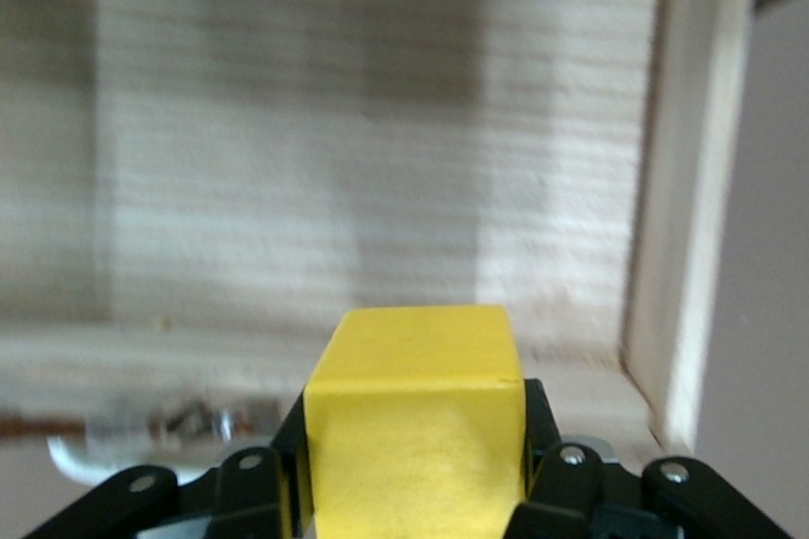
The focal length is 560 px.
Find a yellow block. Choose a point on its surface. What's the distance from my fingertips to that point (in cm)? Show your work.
Where the fingertips would meet: pixel (424, 405), depth ≈ 16.4 cm
Yellow block: pixel (415, 391), depth ≈ 12.8 cm
Ahead = object depth - fingertip depth = 12.8 - 16.4 = -3.6 cm
Right of the fingertips ≈ 0.0 cm
Down from the fingertips ≈ -1.7 cm
Straight-line distance = √(ahead² + right² + down²) = √((-3.6)² + 0.0² + (-1.7)²) = 4.0 cm
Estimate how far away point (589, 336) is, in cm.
24.4
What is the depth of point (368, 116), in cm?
23.6
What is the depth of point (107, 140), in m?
0.237
